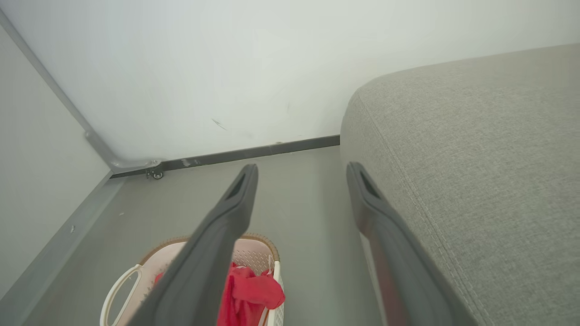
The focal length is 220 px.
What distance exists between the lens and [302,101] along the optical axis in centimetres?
77.5

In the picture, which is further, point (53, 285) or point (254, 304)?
point (53, 285)

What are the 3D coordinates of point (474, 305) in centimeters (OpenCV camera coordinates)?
(14.0, 9.7, 16.3)

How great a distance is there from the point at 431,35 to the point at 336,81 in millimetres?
292

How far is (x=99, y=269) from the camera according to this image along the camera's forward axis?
0.65 m

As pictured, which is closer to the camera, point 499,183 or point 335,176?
point 499,183

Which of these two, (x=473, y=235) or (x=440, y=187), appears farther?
(x=440, y=187)

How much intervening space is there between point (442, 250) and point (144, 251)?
0.78m

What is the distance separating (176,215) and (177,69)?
1.601 ft

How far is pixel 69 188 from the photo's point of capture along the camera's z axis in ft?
2.38

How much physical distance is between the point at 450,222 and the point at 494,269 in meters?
0.05

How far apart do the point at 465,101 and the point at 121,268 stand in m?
0.91

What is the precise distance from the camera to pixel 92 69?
0.70 metres

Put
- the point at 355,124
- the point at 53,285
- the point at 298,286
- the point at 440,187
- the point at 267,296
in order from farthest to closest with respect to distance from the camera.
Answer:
the point at 53,285, the point at 298,286, the point at 355,124, the point at 267,296, the point at 440,187

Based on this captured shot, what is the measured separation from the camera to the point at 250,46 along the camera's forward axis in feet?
2.16

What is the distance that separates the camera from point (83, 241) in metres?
0.74

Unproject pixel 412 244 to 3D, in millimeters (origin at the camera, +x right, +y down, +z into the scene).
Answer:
(38, 21, 70)

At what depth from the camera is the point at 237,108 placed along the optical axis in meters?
0.80

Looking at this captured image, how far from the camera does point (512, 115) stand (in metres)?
0.25

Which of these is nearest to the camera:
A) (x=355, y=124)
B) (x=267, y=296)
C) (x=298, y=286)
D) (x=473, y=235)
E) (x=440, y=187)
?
(x=473, y=235)

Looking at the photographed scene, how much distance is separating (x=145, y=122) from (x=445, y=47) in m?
1.05

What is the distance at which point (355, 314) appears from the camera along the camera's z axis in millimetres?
477

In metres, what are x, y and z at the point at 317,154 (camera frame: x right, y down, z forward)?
(0.105, -0.103, 0.886)
